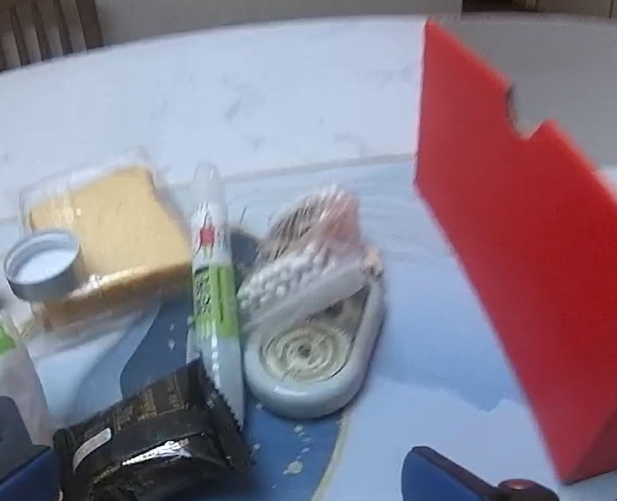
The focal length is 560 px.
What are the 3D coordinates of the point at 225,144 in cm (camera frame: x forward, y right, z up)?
(39.2, -5.7, 7.6)

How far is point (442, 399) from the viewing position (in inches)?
9.10

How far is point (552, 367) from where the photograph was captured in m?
0.203

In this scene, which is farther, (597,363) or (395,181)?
(395,181)

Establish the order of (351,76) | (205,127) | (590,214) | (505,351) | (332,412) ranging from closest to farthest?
(590,214), (332,412), (505,351), (205,127), (351,76)

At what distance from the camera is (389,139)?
38.9 cm

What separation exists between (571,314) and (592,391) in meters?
0.028

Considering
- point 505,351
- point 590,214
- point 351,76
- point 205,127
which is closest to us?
point 590,214

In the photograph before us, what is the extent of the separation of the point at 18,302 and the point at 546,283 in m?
0.264

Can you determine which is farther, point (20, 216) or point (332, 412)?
point (20, 216)

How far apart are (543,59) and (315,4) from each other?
1.033 meters

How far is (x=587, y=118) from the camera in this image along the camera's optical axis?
32.9 centimetres

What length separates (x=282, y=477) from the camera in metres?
0.205

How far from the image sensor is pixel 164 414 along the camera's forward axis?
19.3 centimetres

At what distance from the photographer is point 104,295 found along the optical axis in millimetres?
258

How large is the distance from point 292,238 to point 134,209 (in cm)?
10.0

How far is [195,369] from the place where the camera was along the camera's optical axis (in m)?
0.213

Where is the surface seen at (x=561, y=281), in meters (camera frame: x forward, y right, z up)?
(0.192, 0.093, -0.009)

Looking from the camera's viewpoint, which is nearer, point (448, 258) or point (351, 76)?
point (448, 258)

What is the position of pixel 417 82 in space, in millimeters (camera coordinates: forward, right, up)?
(460, 94, 143)

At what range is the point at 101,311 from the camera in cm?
26.0

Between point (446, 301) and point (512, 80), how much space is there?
137 millimetres

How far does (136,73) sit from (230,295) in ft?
1.146
